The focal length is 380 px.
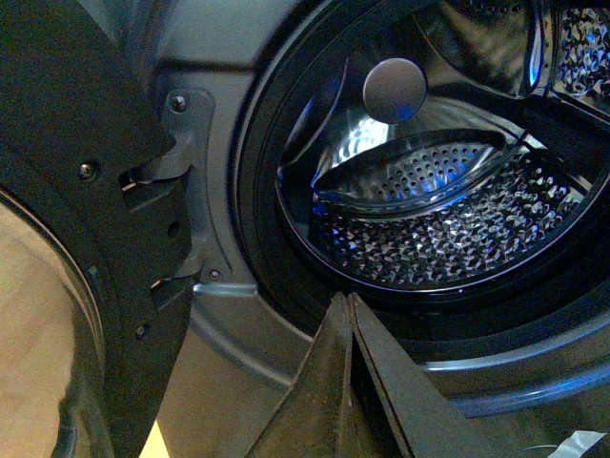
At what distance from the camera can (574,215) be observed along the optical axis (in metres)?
0.396

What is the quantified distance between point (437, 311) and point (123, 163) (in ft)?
1.184

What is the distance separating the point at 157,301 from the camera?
0.896ft

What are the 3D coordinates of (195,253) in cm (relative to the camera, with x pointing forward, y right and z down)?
(29.4, -8.4, 1.4)

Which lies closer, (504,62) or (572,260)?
(572,260)

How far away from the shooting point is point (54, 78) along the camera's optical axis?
16.3 cm

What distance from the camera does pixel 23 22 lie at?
5.83 inches

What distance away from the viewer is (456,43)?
626mm

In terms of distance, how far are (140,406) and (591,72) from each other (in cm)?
70.9

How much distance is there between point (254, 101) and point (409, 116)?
501mm

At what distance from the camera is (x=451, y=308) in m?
0.435

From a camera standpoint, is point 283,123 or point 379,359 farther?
point 283,123

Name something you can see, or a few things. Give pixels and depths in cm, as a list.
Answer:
- door (67, 172): 17.8 cm

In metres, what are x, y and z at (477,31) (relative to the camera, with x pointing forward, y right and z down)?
(0.617, 0.283, -0.333)

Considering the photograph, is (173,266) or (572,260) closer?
(173,266)

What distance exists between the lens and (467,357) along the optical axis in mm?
390

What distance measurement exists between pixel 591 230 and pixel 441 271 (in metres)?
0.286

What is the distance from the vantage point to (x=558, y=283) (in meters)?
0.391
